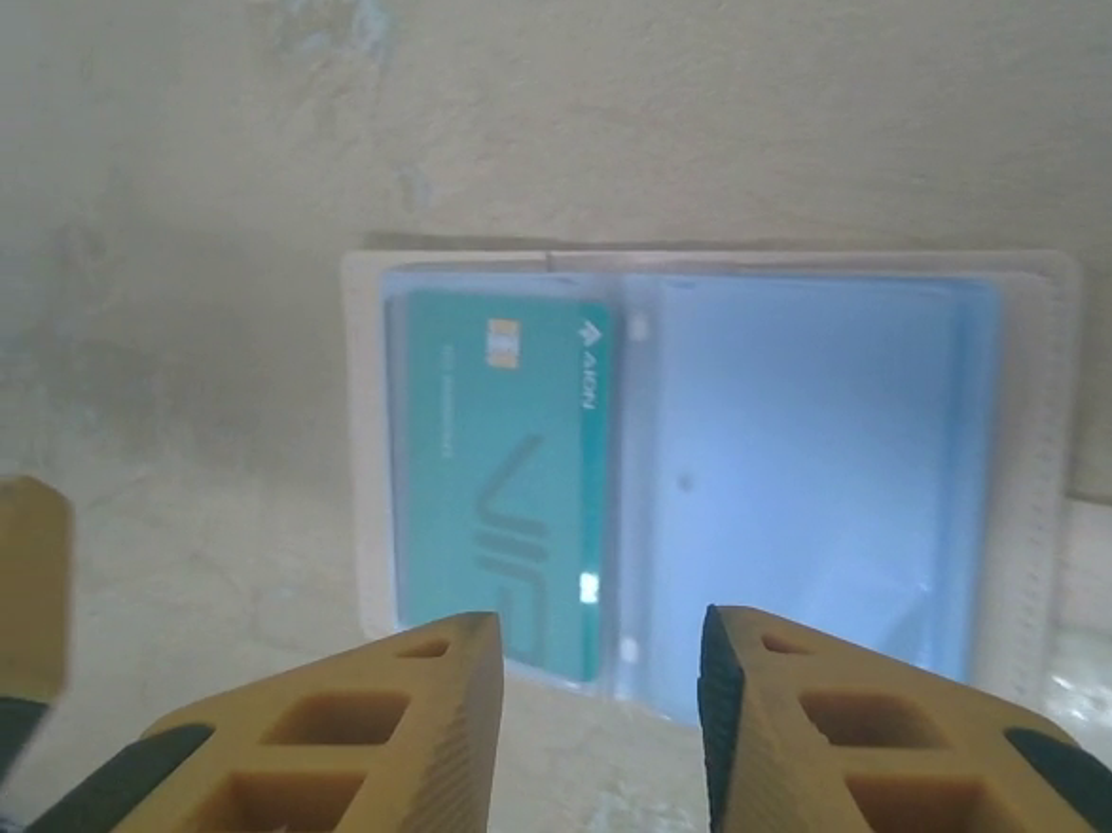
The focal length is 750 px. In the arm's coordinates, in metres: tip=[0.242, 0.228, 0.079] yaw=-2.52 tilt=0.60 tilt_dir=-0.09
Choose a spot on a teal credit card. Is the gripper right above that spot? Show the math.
Teal credit card: pixel (502, 474)
Where the gripper would land: (754, 517)
Gap right in the picture ≈ -0.061 m
Gap up in the picture ≈ 0.003 m
Picture right, in the arm's axes = (cos(yaw), sin(yaw)) = (cos(-2.52), sin(-2.52)) = (-0.813, -0.582)
Picture up, in the arm's axes = (-sin(yaw), cos(yaw)) = (0.582, -0.813)
Move = gap right × picture right + gap up × picture up = -0.061 × (-0.813, -0.582) + 0.003 × (0.582, -0.813) = (0.051, 0.033) m
Goal = tip + move = (0.242, 0.228) + (0.051, 0.033) = (0.293, 0.261) m
Distance to move = √(0.051² + 0.033²) = 0.061 m
Lined up (within 0.02 m)? 0.061 ≥ 0.02, so no
